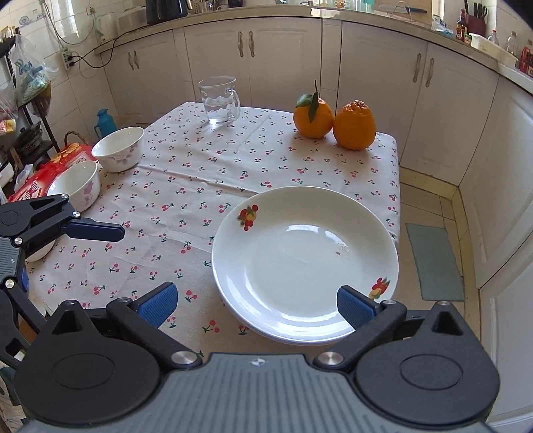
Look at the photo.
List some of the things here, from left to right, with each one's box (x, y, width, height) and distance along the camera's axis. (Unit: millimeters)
1. white bowl: [47, 161, 53, 51]; 373 mm
2. white bowl: [91, 127, 53, 46]; 367 mm
3. blue thermos: [94, 109, 23, 29]; 1406 mm
4. clear glass mug: [199, 76, 42, 49]; 465 mm
5. white plate: [212, 186, 186, 158]; 274 mm
6. orange fruit: [293, 91, 41, 48]; 406 mm
7. orange fruit: [333, 101, 43, 49]; 386 mm

